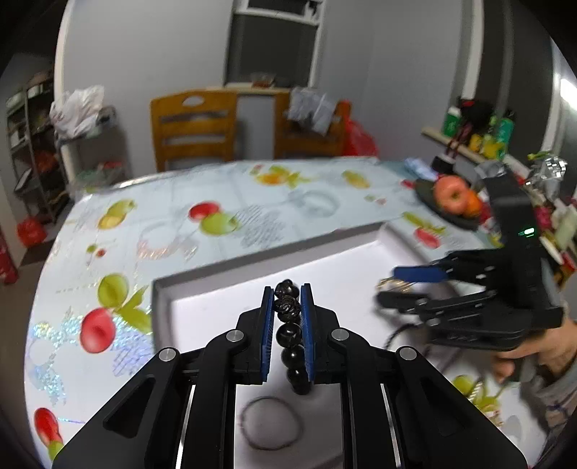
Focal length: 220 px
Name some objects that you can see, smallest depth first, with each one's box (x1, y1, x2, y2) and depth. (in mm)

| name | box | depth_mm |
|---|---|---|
| white shallow box | [153, 224, 544, 469] | 259 |
| red apple | [189, 201, 220, 221] | 320 |
| red apple | [414, 228, 440, 249] | 339 |
| red apple | [433, 176, 469, 215] | 367 |
| orange fruit | [463, 190, 483, 218] | 384 |
| dark fruit plate | [415, 179, 479, 231] | 461 |
| green bottle | [443, 106, 461, 138] | 722 |
| wooden chair | [150, 90, 237, 172] | 856 |
| white plastic bag | [287, 87, 336, 136] | 992 |
| wooden chair | [274, 92, 351, 159] | 1061 |
| red plastic bag | [343, 119, 379, 157] | 1090 |

